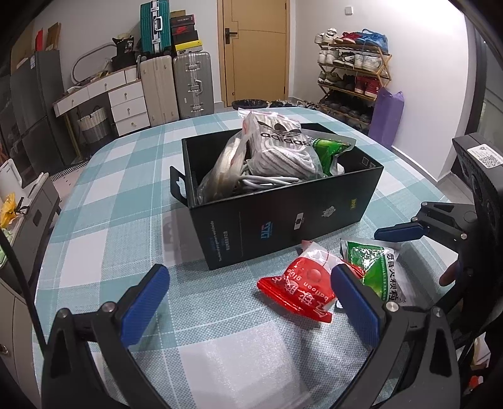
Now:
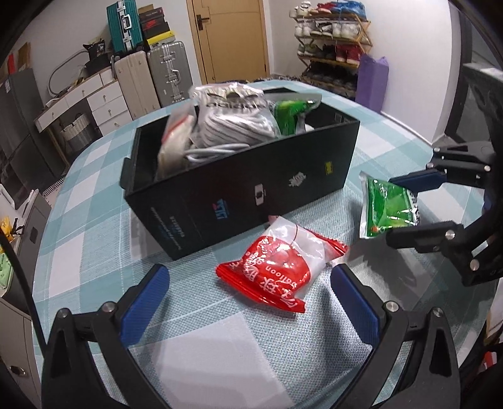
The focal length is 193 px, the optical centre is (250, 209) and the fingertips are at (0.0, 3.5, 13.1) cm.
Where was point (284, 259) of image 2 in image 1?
[318, 277]
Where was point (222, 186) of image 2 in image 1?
[273, 211]
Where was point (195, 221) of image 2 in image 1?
[242, 237]
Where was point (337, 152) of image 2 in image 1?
[362, 191]
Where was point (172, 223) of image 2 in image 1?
[223, 237]
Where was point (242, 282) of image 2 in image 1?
[281, 294]
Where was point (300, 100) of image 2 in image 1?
[335, 141]
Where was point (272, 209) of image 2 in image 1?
[302, 233]
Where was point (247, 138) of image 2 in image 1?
[295, 171]
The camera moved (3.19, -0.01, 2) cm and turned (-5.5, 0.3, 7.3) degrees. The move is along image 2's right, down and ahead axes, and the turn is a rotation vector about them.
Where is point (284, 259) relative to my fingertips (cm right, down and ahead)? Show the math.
Match in image 1: (318, 277)
Lens distortion: too large to triangulate
Estimated depth ≈ 11.5 cm
Right of the camera = (x - centre x) * depth / focal length = (284 - 250) * 11.5 / 193 = 2.0 cm
Down from the camera = (y - centre y) * depth / focal length = (259 - 209) * 11.5 / 193 = 3.0 cm
Offset = (right, down, depth) - fingertips = (2.0, 3.0, 11.5) - (0.0, 3.5, 13.1) = (2.0, -0.5, -1.6) cm
Between the fingers? maybe
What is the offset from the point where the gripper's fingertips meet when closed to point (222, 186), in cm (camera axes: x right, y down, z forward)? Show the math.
Match in image 1: (273, 211)
Lens distortion: small
Without the rotation = (273, 211) rotated by (5.5, -0.3, -7.3) degrees = (271, 190)
Shift in x = 271 - 222 = 49 px
Pixels from centre = 271 - 250 = 21 px
Depth = (focal length * move right - pixels from centre * move ahead) / shift = (193 * 3.19 - 21 * 2) / 49 = (615.67 - 42) / 49 = 573.67 / 49 = 11.7 cm
Right of the camera = (x - centre x) * depth / focal length = (222 - 250) * 11.7 / 193 = -1.7 cm
Down from the camera = (y - centre y) * depth / focal length = (186 - 209) * 11.7 / 193 = -1.4 cm
Offset = (right, down, depth) - fingertips = (-1.7, -1.4, 11.7) - (0.0, 3.5, 13.1) = (-1.7, -4.9, -1.4) cm
Between the fingers? no
